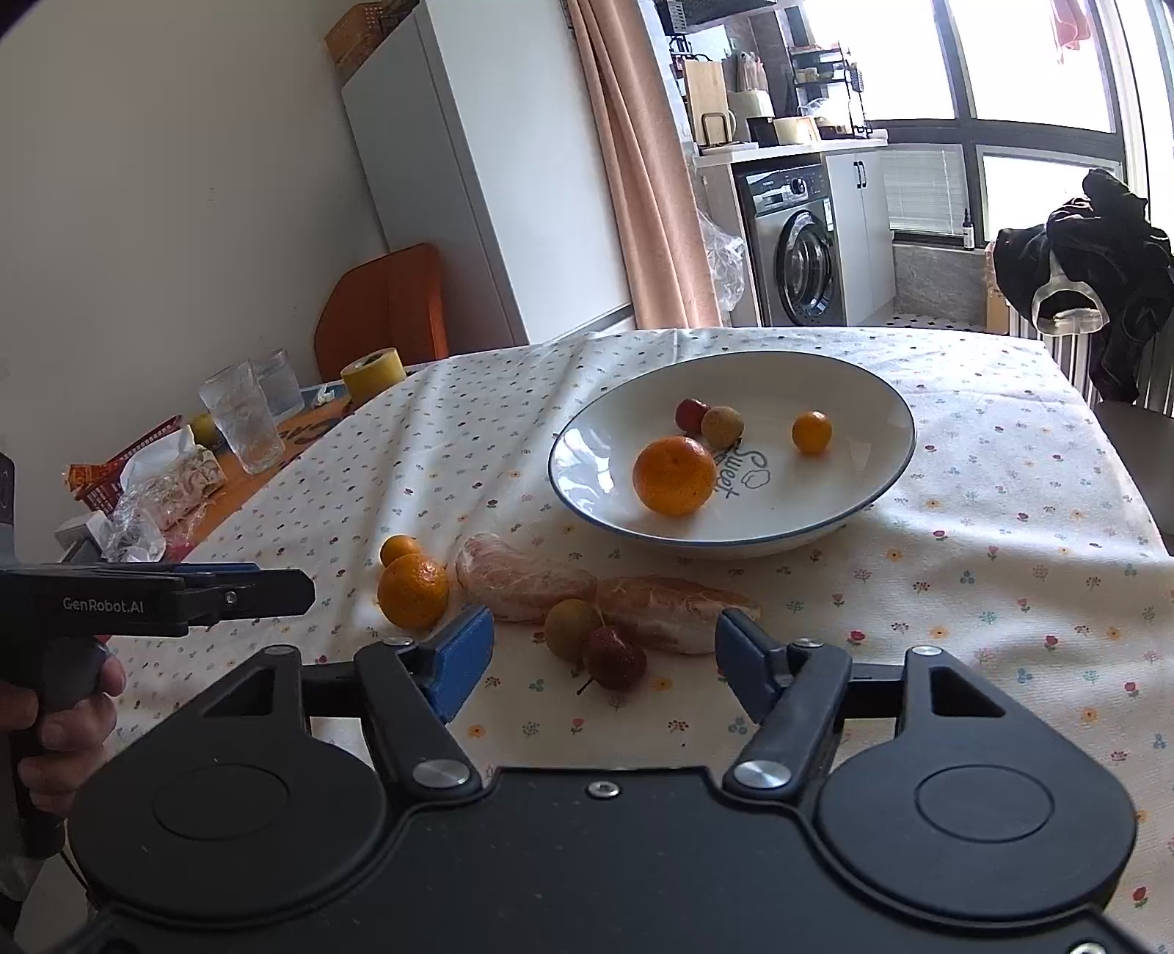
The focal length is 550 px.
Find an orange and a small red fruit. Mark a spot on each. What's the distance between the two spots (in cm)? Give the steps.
Orange: pixel (674, 475), depth ~ 27.9 cm
Small red fruit: pixel (690, 409), depth ~ 35.6 cm
Offset in the image plane ~ 5.0 cm
Depth offset = 35.6 - 27.9 = 7.7 cm
Distance = sqrt(offset in the image plane**2 + depth offset**2) = sqrt(5.0**2 + 7.7**2) = 9.2 cm
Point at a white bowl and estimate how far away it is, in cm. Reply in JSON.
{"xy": [776, 498], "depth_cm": 28.8}
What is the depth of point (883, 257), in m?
2.220
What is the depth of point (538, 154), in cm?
103.8
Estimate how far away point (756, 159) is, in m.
1.498
